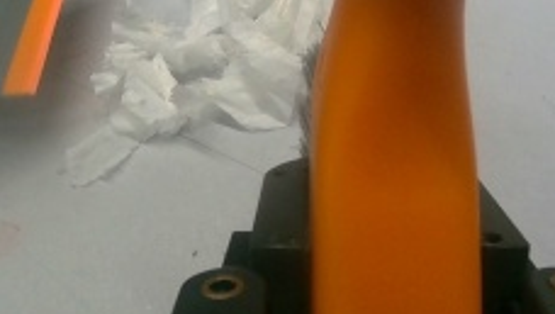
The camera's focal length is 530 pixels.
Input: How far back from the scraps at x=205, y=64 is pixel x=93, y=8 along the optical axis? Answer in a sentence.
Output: Pixel x=93, y=8 sits deeper in the scene than the scraps at x=205, y=64, by 0.117 meters.
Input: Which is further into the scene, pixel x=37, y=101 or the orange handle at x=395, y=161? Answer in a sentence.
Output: Of pixel x=37, y=101 and the orange handle at x=395, y=161, the one farther from the camera is pixel x=37, y=101.
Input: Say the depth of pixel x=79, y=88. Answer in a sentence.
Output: The distance between the camera and pixel x=79, y=88 comes out to 0.343 meters.
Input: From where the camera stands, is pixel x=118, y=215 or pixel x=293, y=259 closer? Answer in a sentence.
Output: Checking pixel x=118, y=215 against pixel x=293, y=259, the one with less depth is pixel x=293, y=259.
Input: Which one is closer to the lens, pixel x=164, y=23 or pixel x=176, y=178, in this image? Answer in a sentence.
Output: Of pixel x=164, y=23 and pixel x=176, y=178, nearest the camera position is pixel x=176, y=178.
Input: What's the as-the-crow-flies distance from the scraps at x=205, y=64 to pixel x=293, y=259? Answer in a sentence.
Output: The straight-line distance between the scraps at x=205, y=64 and pixel x=293, y=259 is 0.220 meters.
